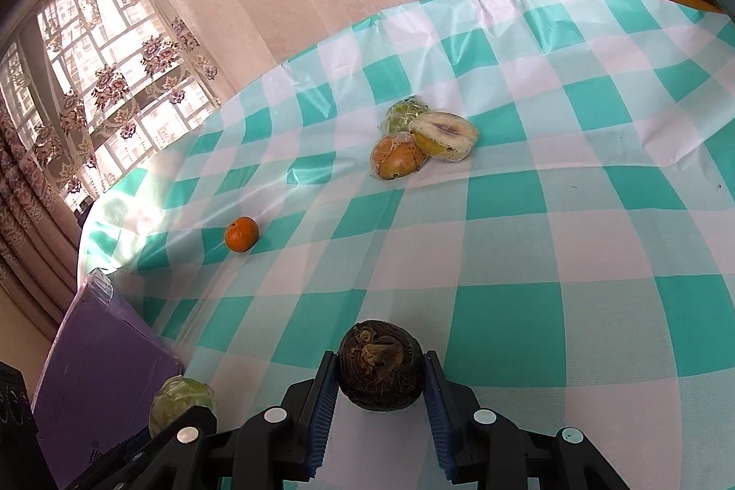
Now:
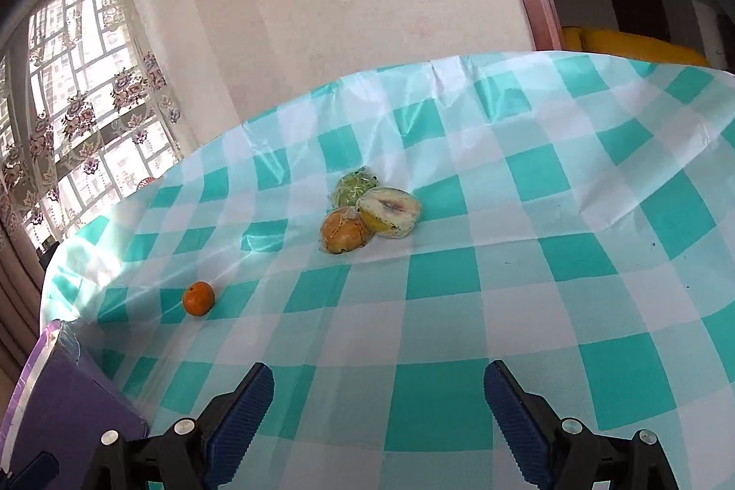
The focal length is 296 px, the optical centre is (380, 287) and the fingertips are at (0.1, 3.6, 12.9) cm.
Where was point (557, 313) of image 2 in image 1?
[630, 241]
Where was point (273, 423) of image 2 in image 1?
[317, 352]
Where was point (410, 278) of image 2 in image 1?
[470, 200]
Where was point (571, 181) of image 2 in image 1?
[632, 114]
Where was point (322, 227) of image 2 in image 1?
[373, 154]
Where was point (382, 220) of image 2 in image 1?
[437, 142]
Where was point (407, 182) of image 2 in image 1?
[462, 109]
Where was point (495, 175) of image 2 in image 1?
[553, 104]
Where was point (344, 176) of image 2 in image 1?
[394, 104]
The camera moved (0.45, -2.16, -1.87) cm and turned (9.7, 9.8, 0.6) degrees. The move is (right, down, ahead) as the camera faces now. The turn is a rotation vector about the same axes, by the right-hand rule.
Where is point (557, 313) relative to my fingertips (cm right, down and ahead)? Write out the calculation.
In image 1: (630, 241)
Lens distortion: too large to triangulate
Depth by eye ≈ 16.6 cm
Right of the camera ≈ 11.4 cm
Down from the camera ≈ 1.6 cm
From the fingertips = (right, down, depth) - fingertips = (11.4, 1.6, 16.6) - (0.1, 3.6, 12.9) = (11.3, -2.0, 3.7) cm
Between the fingers? no
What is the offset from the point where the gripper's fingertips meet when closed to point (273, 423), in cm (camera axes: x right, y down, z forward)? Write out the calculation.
In image 1: (317, 352)
Lens distortion: too large to triangulate
Depth by eye ≈ 16.8 cm
Right of the camera ≈ -6.9 cm
Down from the camera ≈ 8.8 cm
From the fingertips = (right, down, depth) - fingertips = (-6.9, 8.8, 16.8) - (0.1, 3.6, 12.9) = (-7.0, 5.2, 3.9) cm
Between the fingers? no
